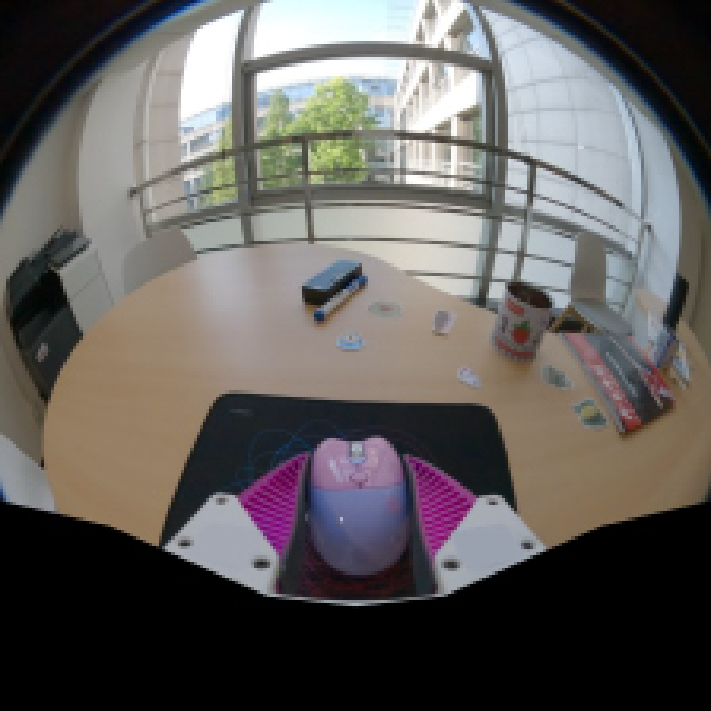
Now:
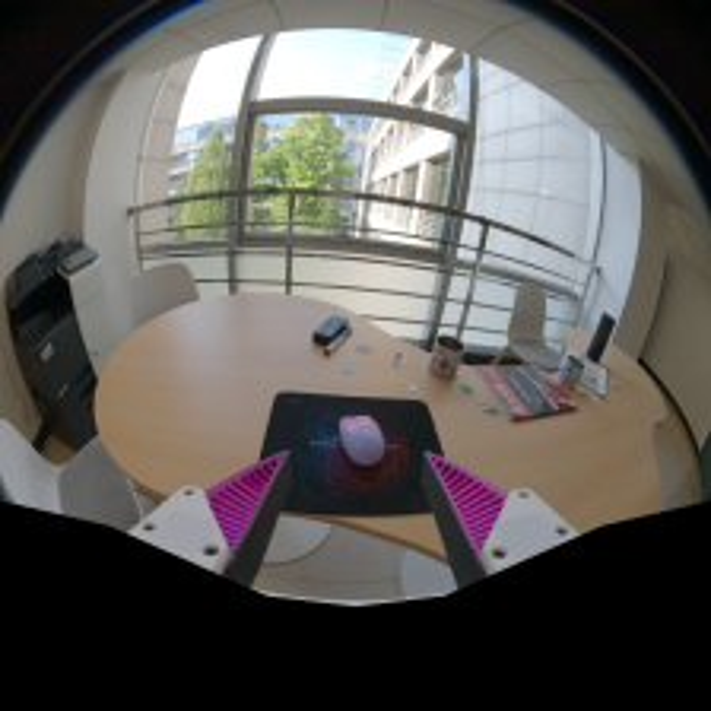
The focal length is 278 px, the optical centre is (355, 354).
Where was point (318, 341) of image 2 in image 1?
[309, 299]
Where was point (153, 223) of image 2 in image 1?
[158, 199]
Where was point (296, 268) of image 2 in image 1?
[318, 221]
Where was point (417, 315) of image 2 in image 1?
[464, 269]
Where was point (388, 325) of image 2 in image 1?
[432, 280]
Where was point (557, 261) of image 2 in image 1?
[609, 213]
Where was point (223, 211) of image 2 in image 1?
[230, 171]
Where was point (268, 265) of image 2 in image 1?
[286, 221]
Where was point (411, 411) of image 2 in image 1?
[465, 428]
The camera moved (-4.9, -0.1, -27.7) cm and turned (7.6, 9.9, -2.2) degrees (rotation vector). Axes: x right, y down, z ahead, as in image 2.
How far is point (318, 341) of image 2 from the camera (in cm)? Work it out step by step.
In image 1: (309, 299)
Lens distortion: small
With the camera's turn undone = (309, 299) rotated by (-7.6, -9.9, 2.2) degrees = (260, 332)
Parallax in x = 260 - 318 = -58 px
Pixels from centre = 260 - 355 = -95 px
Depth = (focal length * move right - pixels from centre * move ahead) / parallax = (278 * (-4.9) - (-95) * (-27.7)) / (-58) = (-1362.2 - 2631.5) / (-58) = -3993.7 / (-58) = 68.9 cm
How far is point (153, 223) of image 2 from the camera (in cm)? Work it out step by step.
In image 1: (158, 199)
Lens distortion: too large to triangulate
Depth ≈ 151.4 cm
